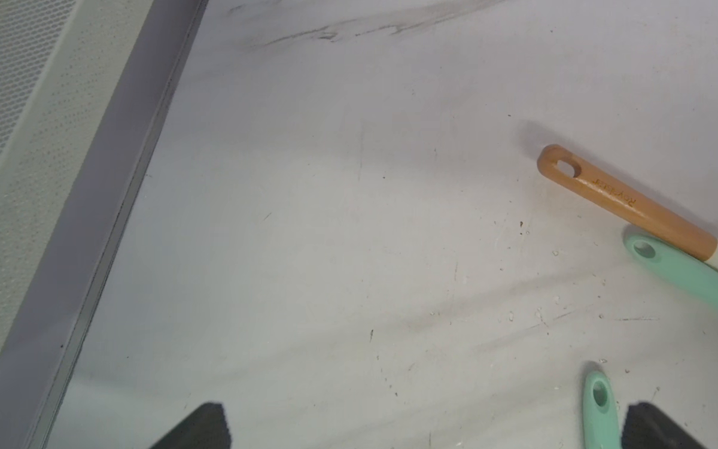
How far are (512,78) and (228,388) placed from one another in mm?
299

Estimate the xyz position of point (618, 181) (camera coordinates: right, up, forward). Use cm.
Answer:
(18.6, 2.8, 26.0)

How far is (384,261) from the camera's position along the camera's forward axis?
0.296m

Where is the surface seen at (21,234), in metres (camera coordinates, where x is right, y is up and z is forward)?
(-0.116, -0.002, 0.167)

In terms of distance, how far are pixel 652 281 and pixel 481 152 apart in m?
0.147

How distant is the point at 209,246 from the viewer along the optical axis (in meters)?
0.328

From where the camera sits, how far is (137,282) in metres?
0.334

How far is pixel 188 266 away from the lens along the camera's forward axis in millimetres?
328

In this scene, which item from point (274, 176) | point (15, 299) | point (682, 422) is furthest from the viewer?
point (274, 176)

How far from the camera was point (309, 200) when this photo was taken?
31.9 centimetres

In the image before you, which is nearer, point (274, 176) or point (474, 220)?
point (474, 220)

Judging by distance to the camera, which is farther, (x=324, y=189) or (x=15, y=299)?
(x=324, y=189)

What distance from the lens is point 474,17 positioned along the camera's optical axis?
0.326 m

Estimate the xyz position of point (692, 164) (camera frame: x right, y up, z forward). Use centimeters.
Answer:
(24.8, 4.1, 26.0)

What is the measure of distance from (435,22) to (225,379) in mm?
304

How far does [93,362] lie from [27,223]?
0.193 metres

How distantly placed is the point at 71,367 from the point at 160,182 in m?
0.135

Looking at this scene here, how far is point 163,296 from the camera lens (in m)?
0.327

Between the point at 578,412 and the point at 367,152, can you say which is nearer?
the point at 578,412

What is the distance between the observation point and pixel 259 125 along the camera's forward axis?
34.4 centimetres

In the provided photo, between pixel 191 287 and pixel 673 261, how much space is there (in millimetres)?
342

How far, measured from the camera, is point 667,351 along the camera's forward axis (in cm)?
24.0

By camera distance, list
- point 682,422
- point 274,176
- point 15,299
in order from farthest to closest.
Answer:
point 274,176, point 682,422, point 15,299
